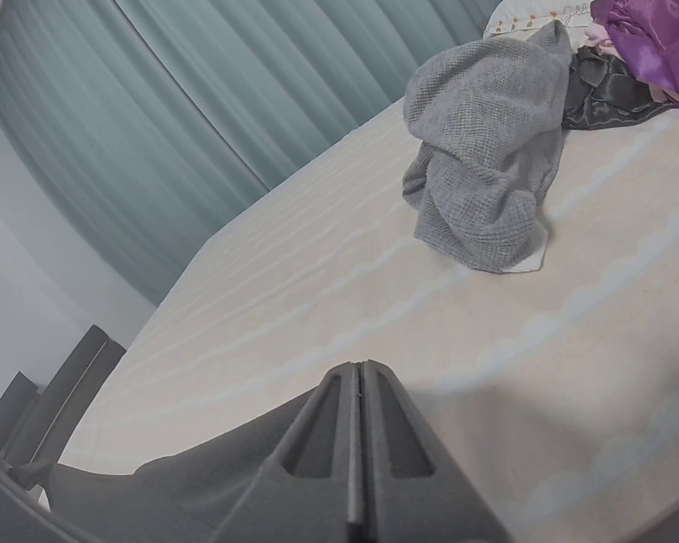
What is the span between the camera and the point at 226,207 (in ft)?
5.21

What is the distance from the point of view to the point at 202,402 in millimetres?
319

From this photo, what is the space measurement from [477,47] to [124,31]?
175.9cm

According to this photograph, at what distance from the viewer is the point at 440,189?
0.631 feet

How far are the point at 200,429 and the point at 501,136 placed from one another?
397 millimetres

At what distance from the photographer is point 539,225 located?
0.17 m

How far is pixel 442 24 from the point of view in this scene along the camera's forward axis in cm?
91.7

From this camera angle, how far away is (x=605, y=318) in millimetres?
115

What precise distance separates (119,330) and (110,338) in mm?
132

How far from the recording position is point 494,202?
0.16 m

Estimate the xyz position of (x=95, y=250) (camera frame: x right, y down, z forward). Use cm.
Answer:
(-198.1, -8.6, 191.6)

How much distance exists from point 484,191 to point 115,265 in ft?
8.77

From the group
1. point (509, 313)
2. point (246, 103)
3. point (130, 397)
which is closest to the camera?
point (509, 313)

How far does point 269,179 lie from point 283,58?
24.20 inches

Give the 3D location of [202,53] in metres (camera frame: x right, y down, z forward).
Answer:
(-0.665, -0.980, 1.018)

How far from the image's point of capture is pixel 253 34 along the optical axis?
964 mm

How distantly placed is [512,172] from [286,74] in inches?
50.08

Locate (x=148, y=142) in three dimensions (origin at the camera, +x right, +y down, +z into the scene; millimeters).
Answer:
(-1105, -688, 1343)

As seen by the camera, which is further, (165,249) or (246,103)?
(165,249)

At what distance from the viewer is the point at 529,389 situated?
4.93 inches

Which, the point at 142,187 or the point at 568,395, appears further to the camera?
the point at 142,187

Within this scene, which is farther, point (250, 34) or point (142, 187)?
point (142, 187)

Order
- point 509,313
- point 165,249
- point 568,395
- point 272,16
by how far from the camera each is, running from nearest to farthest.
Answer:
1. point 568,395
2. point 509,313
3. point 272,16
4. point 165,249
